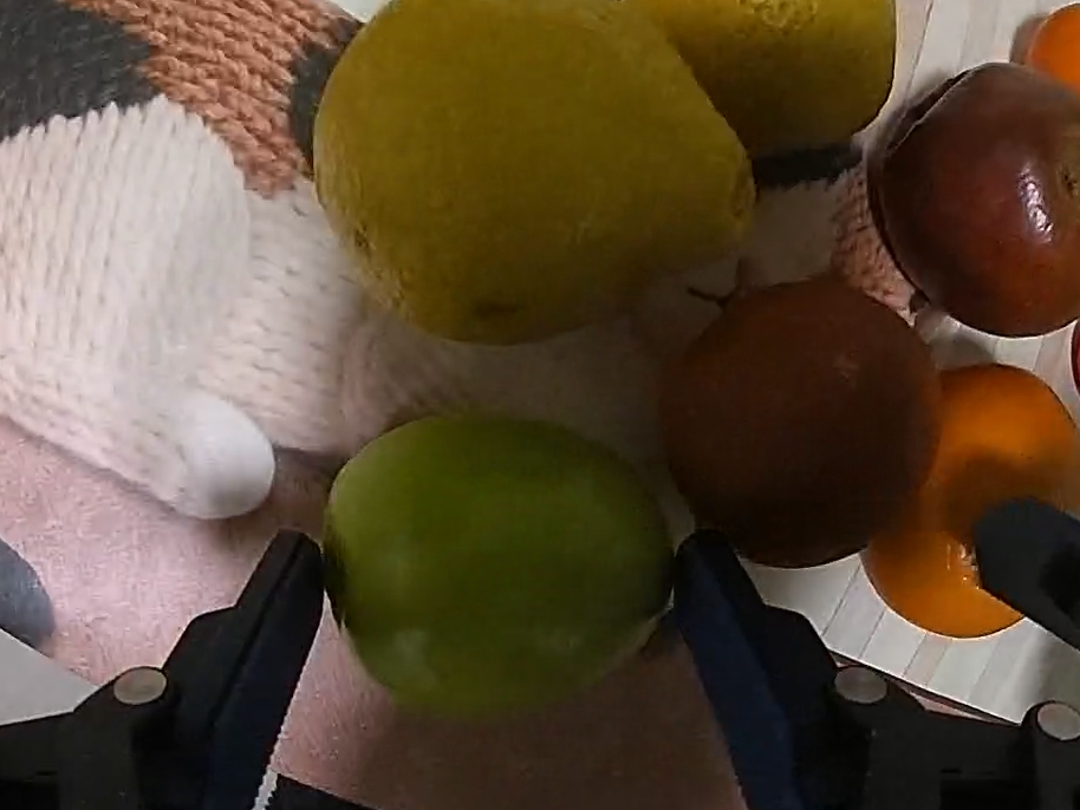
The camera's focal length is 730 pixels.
### If detections are sorted by top-left-origin y in ascending order, which comes first, the green fruit @ (499,554) or the brown fruit @ (800,405)?
the brown fruit

### Suppose the planner mirrors the frame horizontally. Which side, left or right, holds the brown fruit @ (800,405)?
left

### A lid slides in horizontally and hides the brown fruit @ (800,405) only after hiding the green fruit @ (499,554). From which side of the image does it enter: left or right?
left

